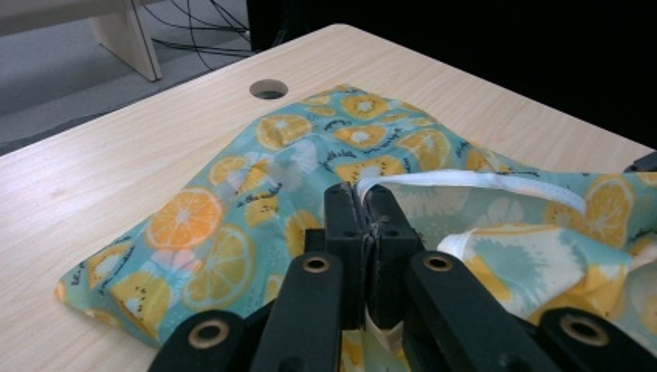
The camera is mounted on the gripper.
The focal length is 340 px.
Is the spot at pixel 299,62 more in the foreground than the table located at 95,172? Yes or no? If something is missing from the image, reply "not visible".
No
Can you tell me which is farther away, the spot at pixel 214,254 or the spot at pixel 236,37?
spot at pixel 236,37
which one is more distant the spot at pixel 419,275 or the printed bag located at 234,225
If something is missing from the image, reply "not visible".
printed bag located at 234,225
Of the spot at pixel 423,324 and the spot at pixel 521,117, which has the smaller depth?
spot at pixel 423,324
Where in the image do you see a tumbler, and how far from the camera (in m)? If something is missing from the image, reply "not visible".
not visible
